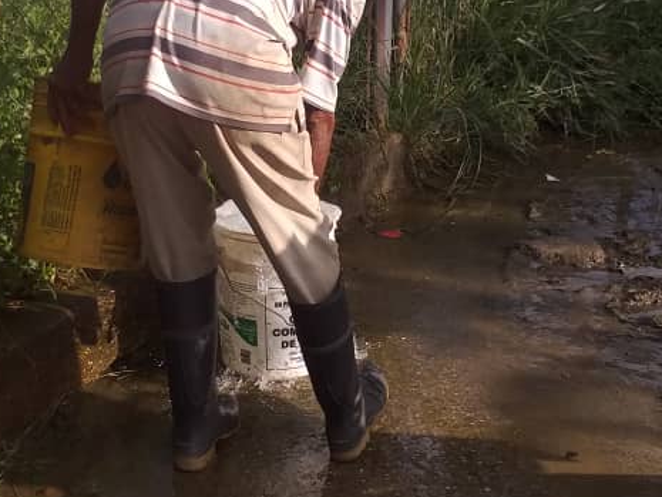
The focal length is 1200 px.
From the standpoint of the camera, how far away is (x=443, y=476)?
3192 millimetres

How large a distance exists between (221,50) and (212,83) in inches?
3.0

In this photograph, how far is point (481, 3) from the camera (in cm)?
597

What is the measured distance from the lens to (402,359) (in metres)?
3.84

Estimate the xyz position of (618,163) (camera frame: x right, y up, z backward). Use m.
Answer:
(1.41, 0.42, -5.92)

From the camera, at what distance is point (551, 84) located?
6191 mm

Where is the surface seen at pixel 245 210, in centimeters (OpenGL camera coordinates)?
(-21, 9, -291)

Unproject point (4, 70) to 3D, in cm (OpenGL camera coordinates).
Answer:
(-94, 51, -342)

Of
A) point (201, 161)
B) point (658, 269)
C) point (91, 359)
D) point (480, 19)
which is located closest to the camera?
point (201, 161)

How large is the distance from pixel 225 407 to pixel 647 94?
13.2 feet

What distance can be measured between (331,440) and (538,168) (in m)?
2.91

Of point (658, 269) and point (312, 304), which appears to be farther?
point (658, 269)

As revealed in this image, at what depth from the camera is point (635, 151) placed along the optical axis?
611cm

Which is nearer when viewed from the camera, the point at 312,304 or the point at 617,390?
the point at 312,304

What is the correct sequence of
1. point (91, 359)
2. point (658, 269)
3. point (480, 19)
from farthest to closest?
point (480, 19), point (658, 269), point (91, 359)

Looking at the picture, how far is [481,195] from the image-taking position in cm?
538

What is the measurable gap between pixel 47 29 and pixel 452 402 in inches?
67.4

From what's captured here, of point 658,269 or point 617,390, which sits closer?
point 617,390

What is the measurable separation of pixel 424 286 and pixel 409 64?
1.36 metres

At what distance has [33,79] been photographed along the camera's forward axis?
3610 mm

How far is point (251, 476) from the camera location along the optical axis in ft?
10.4

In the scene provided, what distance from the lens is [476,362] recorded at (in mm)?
3827

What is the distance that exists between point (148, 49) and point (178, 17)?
0.10 m
